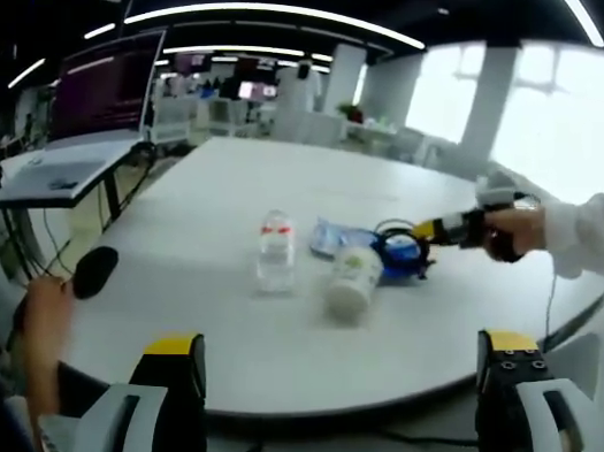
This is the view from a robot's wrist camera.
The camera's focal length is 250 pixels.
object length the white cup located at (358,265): 10.2 cm
